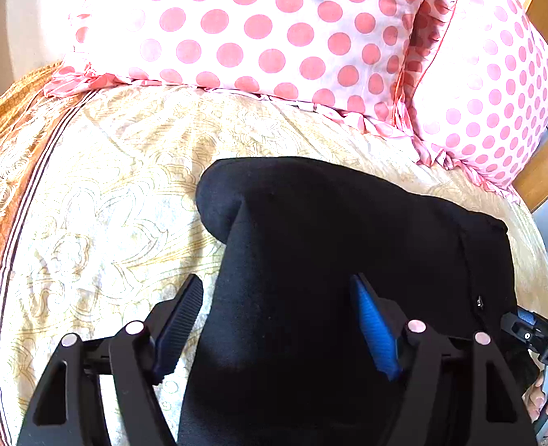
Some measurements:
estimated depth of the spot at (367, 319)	9.1 cm.
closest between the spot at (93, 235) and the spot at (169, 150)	The spot at (93, 235).
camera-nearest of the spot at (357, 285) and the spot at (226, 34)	The spot at (357, 285).
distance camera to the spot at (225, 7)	17.7 cm.
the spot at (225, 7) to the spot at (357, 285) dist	26.7 cm.
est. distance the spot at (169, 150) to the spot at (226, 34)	13.8 cm.
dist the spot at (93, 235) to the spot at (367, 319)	16.7 cm.
